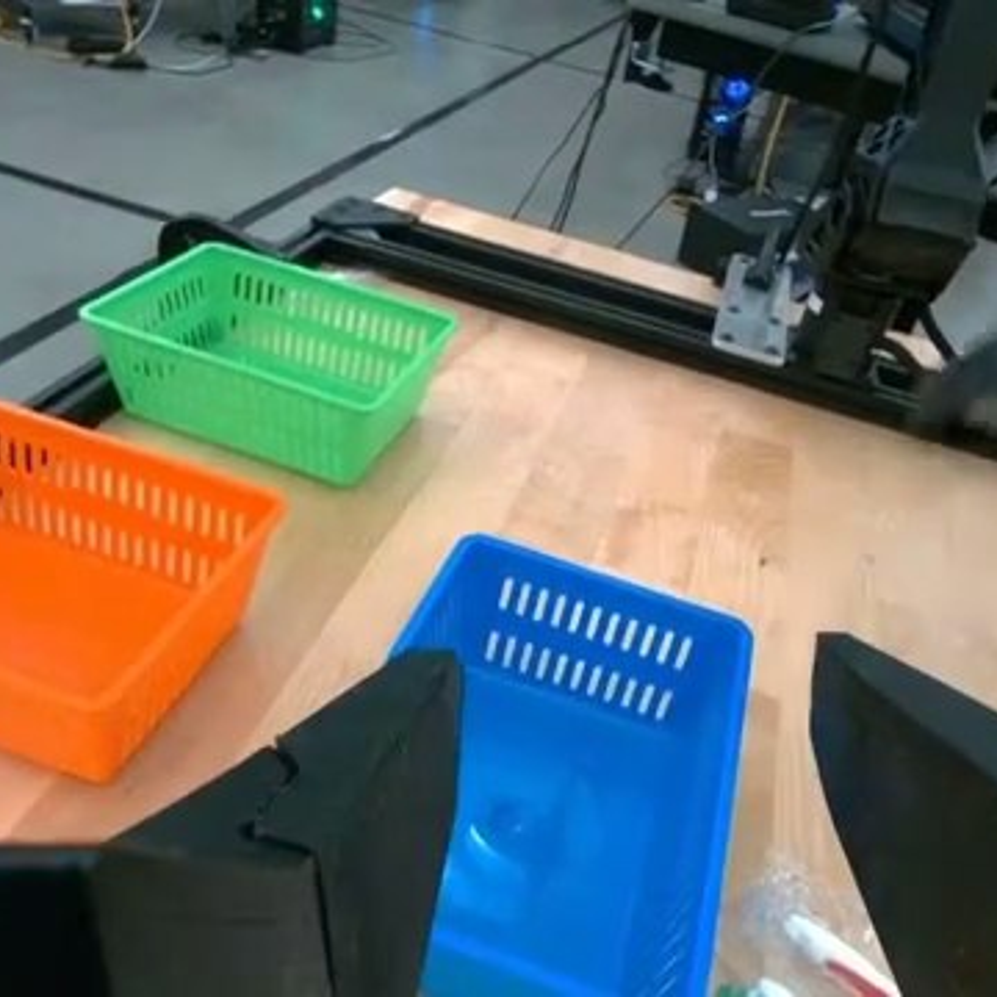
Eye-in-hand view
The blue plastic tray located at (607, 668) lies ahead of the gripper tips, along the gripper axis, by 0.206 m.
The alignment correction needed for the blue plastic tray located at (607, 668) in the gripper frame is 0.011 m right and 0.120 m down.
